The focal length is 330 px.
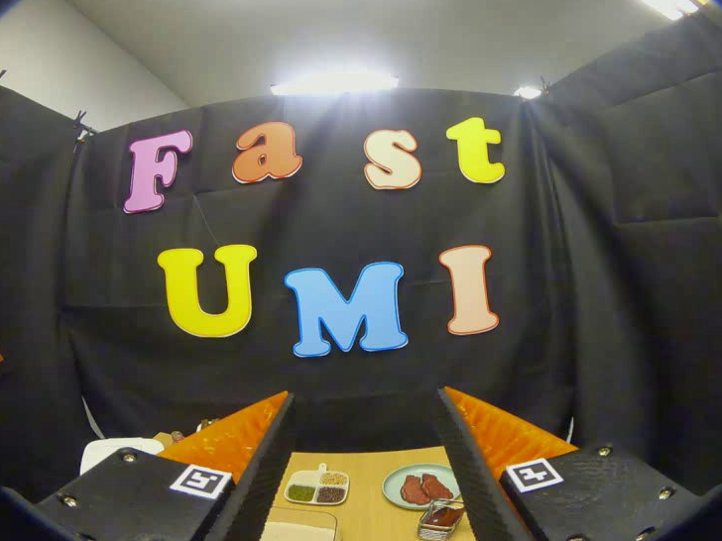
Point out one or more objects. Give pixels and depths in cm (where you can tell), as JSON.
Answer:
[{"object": "divided dish", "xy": [317, 487], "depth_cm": 60.9}, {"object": "rice tray", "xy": [297, 540]}, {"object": "small metal holder", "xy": [440, 518]}]

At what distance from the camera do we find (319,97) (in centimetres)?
94.5

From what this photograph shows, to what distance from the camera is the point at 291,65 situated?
2.236 m

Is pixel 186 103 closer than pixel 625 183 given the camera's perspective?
No

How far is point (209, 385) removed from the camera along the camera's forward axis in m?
0.798

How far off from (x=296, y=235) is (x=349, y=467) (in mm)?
753

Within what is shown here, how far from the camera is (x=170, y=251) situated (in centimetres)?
82.4

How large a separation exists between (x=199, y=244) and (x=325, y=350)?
0.499 meters

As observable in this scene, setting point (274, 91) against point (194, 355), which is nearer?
point (194, 355)

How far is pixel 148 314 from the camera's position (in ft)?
2.599

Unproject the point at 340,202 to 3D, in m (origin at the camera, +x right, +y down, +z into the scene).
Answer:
(-0.059, -0.221, 0.901)

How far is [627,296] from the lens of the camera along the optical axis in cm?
62.6

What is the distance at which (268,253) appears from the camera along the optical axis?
0.863 meters

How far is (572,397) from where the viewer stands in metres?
0.767

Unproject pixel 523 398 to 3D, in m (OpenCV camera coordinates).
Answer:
(0.528, 0.481, 0.870)

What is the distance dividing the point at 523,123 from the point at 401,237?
69.7cm

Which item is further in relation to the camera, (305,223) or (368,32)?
(368,32)

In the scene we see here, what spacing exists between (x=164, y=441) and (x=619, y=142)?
1.648 meters
